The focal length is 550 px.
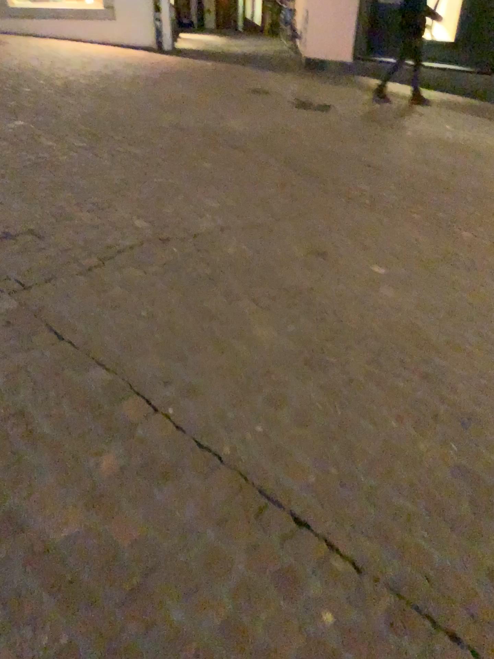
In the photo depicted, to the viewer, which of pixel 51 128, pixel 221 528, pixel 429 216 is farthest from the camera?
pixel 51 128

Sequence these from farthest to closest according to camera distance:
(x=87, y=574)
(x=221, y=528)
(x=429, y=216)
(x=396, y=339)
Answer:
(x=429, y=216)
(x=396, y=339)
(x=221, y=528)
(x=87, y=574)

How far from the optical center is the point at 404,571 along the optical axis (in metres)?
1.42

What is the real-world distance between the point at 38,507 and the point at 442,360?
5.49 ft

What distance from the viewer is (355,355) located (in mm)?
2277

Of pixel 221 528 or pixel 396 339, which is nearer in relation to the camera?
pixel 221 528

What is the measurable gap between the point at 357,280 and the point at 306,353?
0.82m

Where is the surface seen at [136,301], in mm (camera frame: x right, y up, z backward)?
(-479, 93, -2395)

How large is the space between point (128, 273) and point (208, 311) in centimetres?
49

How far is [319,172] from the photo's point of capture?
4684 mm

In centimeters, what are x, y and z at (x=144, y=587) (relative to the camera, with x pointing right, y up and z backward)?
(-24, -62, -129)

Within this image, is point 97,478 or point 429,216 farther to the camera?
point 429,216

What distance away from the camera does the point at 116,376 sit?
6.34ft

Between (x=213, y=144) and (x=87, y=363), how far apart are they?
349 centimetres

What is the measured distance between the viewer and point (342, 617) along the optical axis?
4.23ft

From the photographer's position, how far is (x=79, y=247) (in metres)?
2.81

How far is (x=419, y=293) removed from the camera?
288cm

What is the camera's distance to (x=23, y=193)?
3.36m

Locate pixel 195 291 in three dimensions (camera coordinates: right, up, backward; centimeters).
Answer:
(-24, 15, -256)

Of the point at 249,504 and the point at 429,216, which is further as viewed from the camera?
the point at 429,216

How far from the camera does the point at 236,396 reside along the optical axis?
1.94 meters

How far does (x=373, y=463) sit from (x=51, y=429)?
40.0 inches

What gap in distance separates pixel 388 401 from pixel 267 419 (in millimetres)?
492
